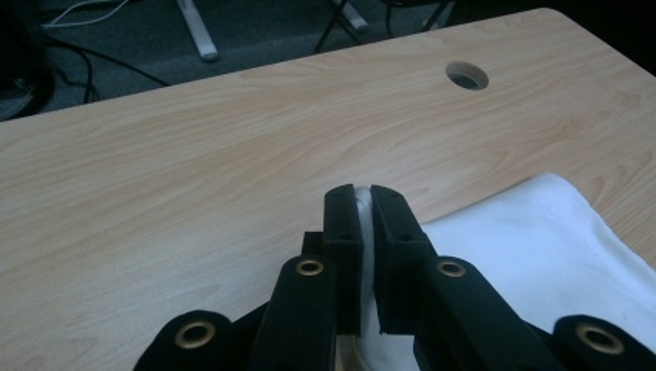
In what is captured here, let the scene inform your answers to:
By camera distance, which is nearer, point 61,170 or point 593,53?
point 61,170

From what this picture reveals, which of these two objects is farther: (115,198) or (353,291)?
(115,198)

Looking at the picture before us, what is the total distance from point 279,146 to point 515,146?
8.87 inches

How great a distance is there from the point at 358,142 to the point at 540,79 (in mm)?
254

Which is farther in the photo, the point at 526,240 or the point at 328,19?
the point at 328,19

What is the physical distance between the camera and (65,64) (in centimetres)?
129.3

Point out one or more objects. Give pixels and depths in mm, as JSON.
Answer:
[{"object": "white fabric", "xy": [542, 248], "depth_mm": 255}]

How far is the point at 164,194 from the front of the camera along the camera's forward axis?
24.8cm

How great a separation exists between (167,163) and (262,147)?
75mm

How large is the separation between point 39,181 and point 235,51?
1.364 m

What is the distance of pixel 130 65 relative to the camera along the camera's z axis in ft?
4.372

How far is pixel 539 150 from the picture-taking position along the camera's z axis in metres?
0.322

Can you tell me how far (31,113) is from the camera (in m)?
1.146

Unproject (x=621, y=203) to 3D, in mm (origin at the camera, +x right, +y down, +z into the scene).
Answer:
(262, 15, 297)

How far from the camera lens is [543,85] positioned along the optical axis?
1.256ft

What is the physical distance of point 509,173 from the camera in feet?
0.985

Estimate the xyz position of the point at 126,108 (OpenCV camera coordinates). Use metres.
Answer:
(-0.175, -0.067, 0.289)

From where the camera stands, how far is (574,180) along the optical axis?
306mm
